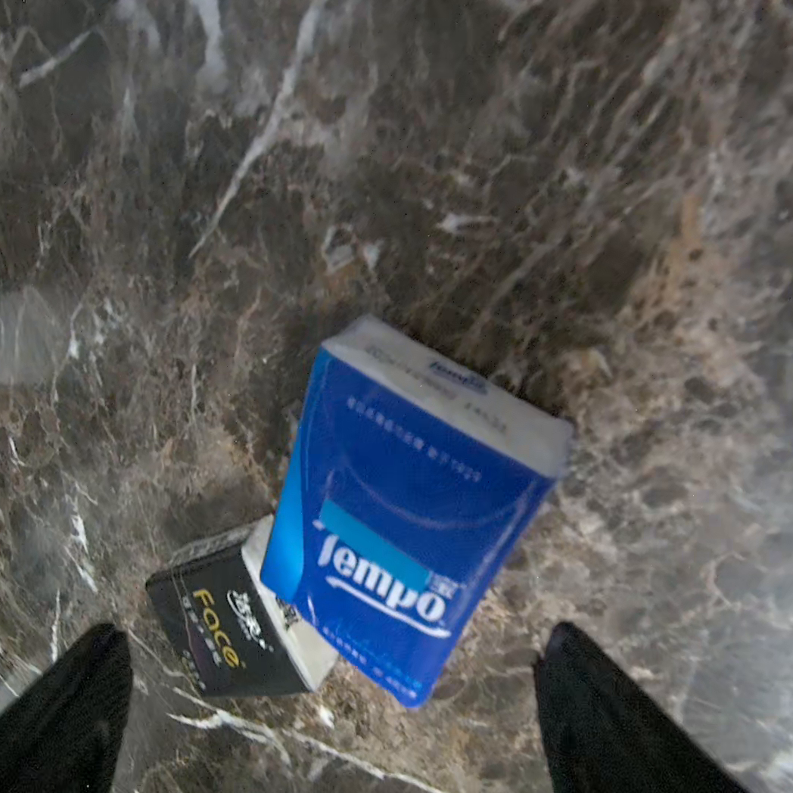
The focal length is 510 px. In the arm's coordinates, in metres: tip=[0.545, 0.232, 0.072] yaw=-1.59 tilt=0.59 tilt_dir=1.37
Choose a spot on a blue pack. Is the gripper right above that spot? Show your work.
Blue pack: pixel (410, 513)
Spot straight below the gripper: (388, 561)
Offset right in the image ≈ 0.005 m
Offset up in the image ≈ 0.013 m
Image right, in the arm's axes = (cos(yaw), sin(yaw)) = (cos(-1.59), sin(-1.59)) = (-0.019, -1.000)
Image up, in the arm's axes = (-sin(yaw), cos(yaw)) = (1.000, -0.019)
Move = offset right × image right + offset up × image up = 0.005 × (-0.019, -1.000) + 0.013 × (1.000, -0.019) = (0.013, -0.005) m
Goal = tip + move = (0.545, 0.232) + (0.013, -0.005) = (0.558, 0.227) m
Distance to move = √(0.013² + (-0.005)²) = 0.014 m
Lined up (within 0.02 m)? 0.014 < 0.02, so yes
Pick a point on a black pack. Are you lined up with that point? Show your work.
Black pack: pixel (229, 617)
Spot straight below the gripper: (388, 561)
Offset right in the image ≈ -0.058 m
Offset up in the image ≈ -0.055 m
Image right, in the arm's axes = (cos(yaw), sin(yaw)) = (cos(-1.59), sin(-1.59)) = (-0.019, -1.000)
Image up, in the arm's axes = (-sin(yaw), cos(yaw)) = (1.000, -0.019)
Move = offset right × image right + offset up × image up = -0.058 × (-0.019, -1.000) + (-0.055) × (1.000, -0.019) = (-0.054, 0.059) m
Goal = tip + move = (0.545, 0.232) + (-0.054, 0.059) = (0.491, 0.291) m
Distance to move = √((-0.054)² + 0.059²) = 0.080 m
Lined up (within 0.02 m)? 0.080 ≥ 0.02, so no
